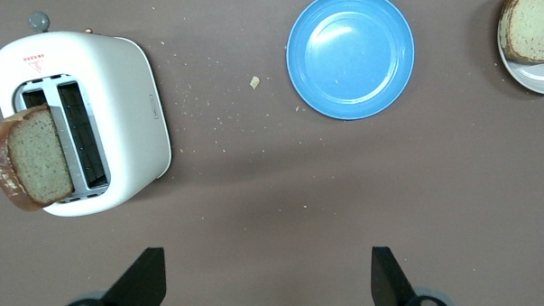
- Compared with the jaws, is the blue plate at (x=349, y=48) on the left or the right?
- Right
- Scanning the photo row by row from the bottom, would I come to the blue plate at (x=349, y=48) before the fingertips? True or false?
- False
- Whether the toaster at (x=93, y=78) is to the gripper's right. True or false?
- False
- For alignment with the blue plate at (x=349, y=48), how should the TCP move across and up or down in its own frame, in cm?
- Right: 10 cm, up: 14 cm
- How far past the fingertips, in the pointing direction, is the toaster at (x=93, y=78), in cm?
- 25 cm
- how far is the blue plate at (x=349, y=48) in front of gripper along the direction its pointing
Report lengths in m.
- 0.40 m
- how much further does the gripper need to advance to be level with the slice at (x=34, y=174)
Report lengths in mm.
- 202 mm
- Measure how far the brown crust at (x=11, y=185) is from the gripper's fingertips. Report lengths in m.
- 0.32 m
